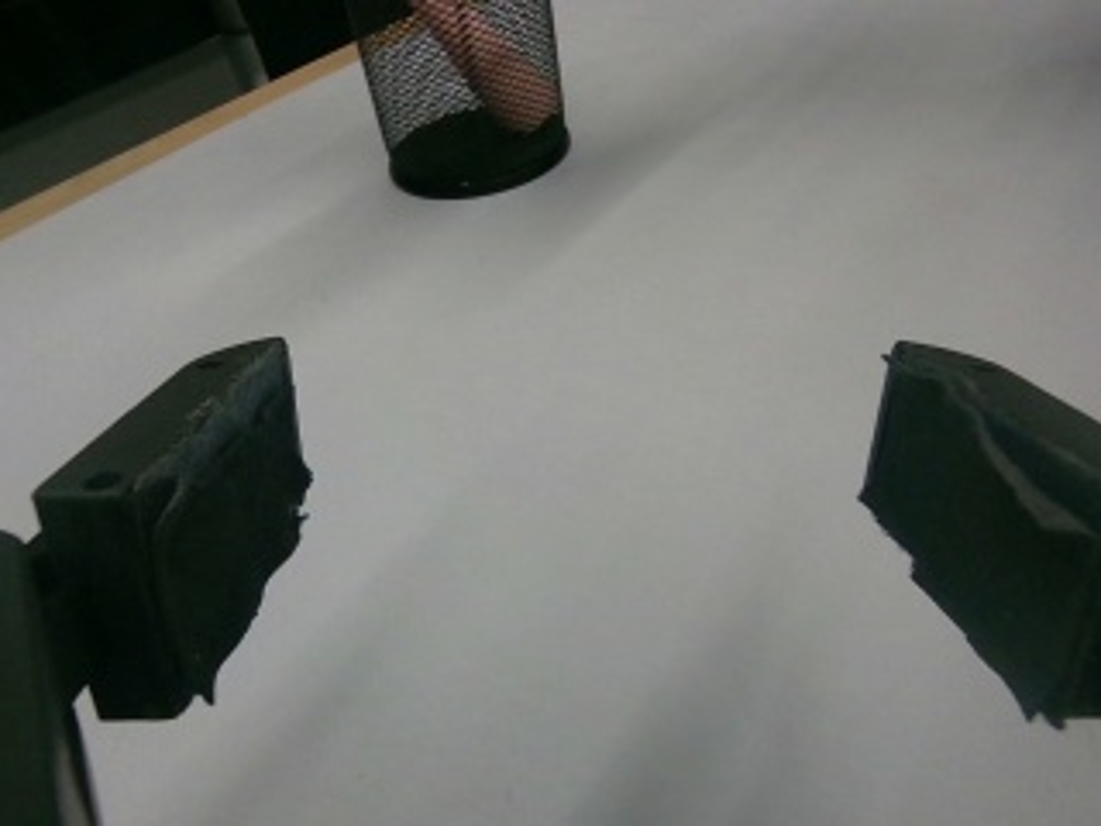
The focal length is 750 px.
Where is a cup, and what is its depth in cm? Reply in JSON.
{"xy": [469, 87], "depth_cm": 28.6}
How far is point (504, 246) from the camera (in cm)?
28.1
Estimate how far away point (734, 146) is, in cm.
31.5
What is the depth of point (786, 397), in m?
0.201
